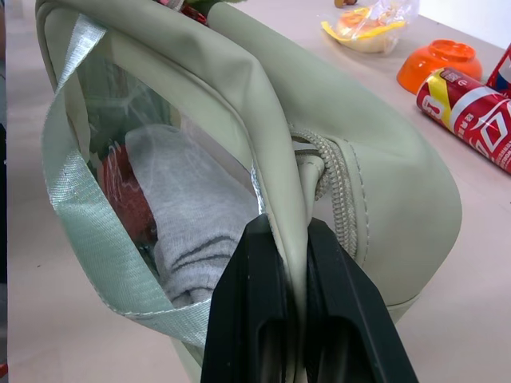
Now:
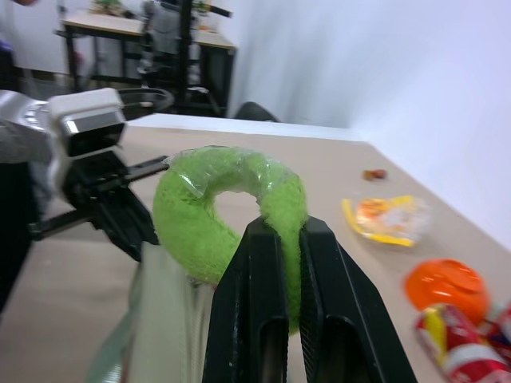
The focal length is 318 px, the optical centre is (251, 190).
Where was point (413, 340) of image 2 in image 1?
[417, 115]
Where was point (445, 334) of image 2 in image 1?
[446, 91]
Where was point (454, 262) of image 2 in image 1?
[445, 41]
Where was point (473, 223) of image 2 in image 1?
[451, 26]
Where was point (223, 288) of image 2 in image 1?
on the gripper
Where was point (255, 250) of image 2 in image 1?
on the gripper
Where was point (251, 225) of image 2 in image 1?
on the gripper
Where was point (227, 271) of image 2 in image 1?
on the gripper
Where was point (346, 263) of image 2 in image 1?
on the gripper
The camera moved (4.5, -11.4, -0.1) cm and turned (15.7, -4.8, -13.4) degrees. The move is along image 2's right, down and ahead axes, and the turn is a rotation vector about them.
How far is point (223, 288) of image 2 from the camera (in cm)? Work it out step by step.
Same point in image 1: it moves with the camera, so can't triangulate
Depth ≈ 6.8 cm
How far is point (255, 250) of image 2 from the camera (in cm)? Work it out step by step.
Same point in image 1: it moves with the camera, so can't triangulate
Depth ≈ 7.1 cm
